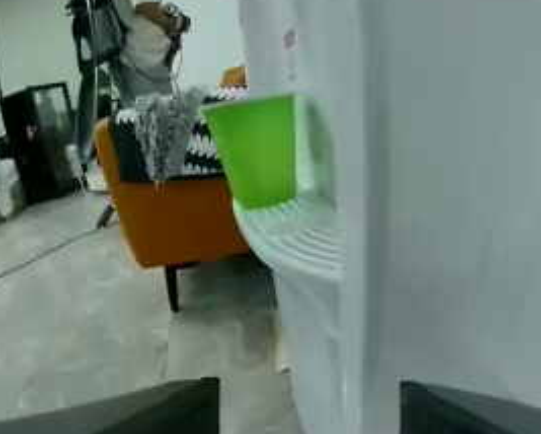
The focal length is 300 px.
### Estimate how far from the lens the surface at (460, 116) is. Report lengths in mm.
80 mm

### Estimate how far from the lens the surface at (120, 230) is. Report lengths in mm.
1603 mm

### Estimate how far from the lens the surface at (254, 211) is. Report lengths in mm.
222 mm

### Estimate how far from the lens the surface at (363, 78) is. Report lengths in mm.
74 mm

